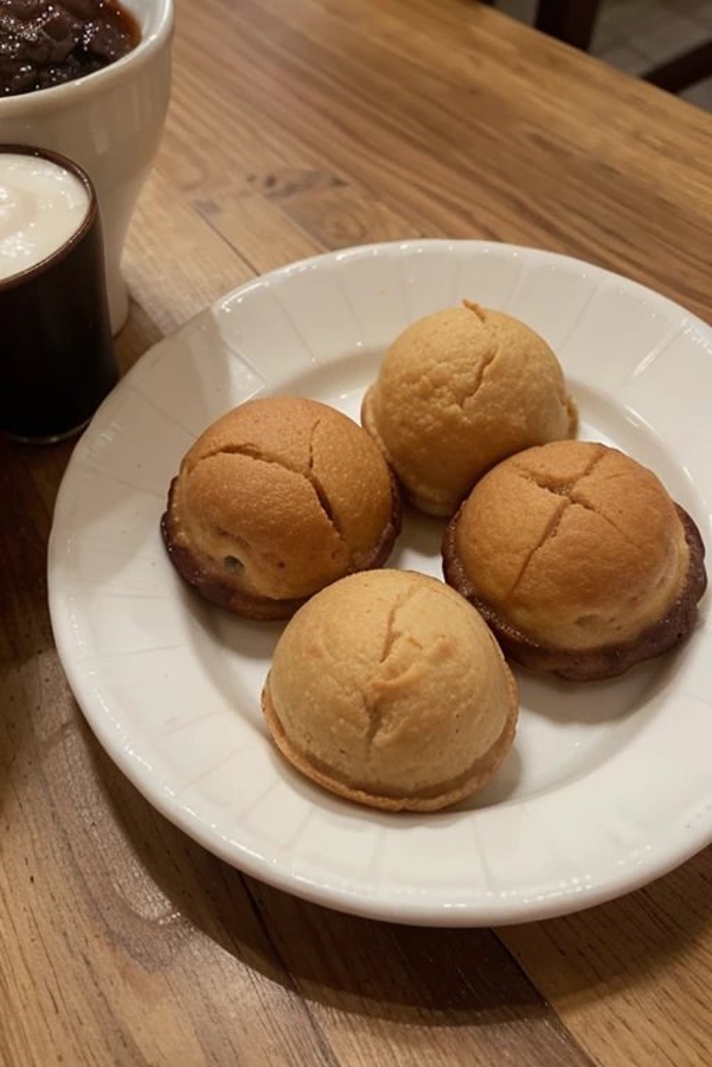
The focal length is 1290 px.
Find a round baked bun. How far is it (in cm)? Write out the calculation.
Location: (576, 560)
Edges: (462, 507), (696, 613)
Size in pixels = √((696 − 462)² + (613 − 507)²) = 257 px
Real size ≈ 6.4 cm
Depth = focal length × real size / size in pixels = 1290 × 6.4 / 257 = 32.1 cm
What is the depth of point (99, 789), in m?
0.308
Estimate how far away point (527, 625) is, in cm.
32.3
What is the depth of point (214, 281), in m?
0.427
